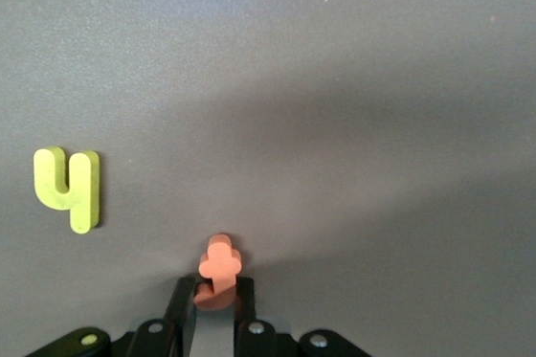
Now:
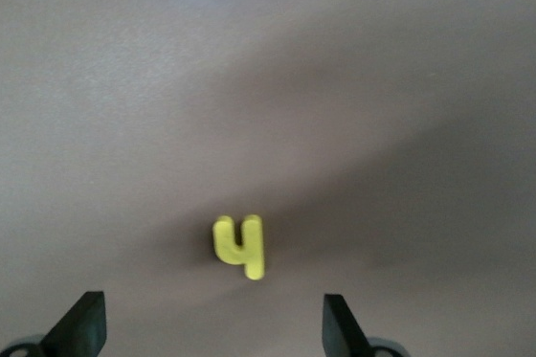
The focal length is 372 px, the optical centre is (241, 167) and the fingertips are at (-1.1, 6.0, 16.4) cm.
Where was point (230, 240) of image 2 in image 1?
[53, 177]
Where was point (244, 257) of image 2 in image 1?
[70, 202]
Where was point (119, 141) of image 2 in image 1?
out of view
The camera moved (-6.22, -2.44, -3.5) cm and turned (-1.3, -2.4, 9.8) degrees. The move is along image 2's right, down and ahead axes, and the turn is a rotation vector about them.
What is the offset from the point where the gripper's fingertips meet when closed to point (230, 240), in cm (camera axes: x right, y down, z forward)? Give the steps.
Match in image 1: (53, 177)
Lens distortion: small
With the camera's turn undone = (53, 177) rotated by (1.3, 2.4, -9.8) degrees = (76, 198)
Parallax in x = 76 - 230 = -154 px
Pixels from centre = 76 - 241 = -165 px
Depth = (focal length * move right - pixels from centre * move ahead) / parallax = (372 * (-6.22) - (-165) * (-3.5)) / (-154) = (-2313.84 - 577.5) / (-154) = -2891.34 / (-154) = 18.8 cm
Right of the camera = (x - centre x) * depth / focal length = (230 - 241) * 18.8 / 372 = -0.6 cm
Down from the camera = (y - centre y) * depth / focal length = (240 - 167) * 18.8 / 372 = 3.7 cm
From the fingertips = (right, down, depth) - fingertips = (-0.6, 3.7, 18.8) - (-1.1, 6.0, 16.4) = (0.5, -2.3, 2.4) cm
If I closed now, would that point be between the fingertips? no
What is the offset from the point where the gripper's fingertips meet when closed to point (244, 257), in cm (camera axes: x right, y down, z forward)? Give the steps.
Match in image 1: (70, 202)
Lens distortion: small
With the camera's turn undone = (70, 202) rotated by (1.3, 2.4, -9.8) degrees = (96, 220)
Parallax in x = 96 - 244 = -148 px
Pixels from centre = 96 - 241 = -145 px
Depth = (focal length * move right - pixels from centre * move ahead) / parallax = (372 * (-6.22) - (-145) * (-3.5)) / (-148) = (-2313.84 - 507.5) / (-148) = -2821.34 / (-148) = 19.1 cm
Right of the camera = (x - centre x) * depth / focal length = (244 - 241) * 19.1 / 372 = 0.2 cm
Down from the camera = (y - centre y) * depth / focal length = (257 - 167) * 19.1 / 372 = 4.6 cm
From the fingertips = (right, down, depth) - fingertips = (0.2, 4.6, 19.1) - (-1.1, 6.0, 16.4) = (1.3, -1.4, 2.7) cm
If I closed now, would that point be between the fingertips? no
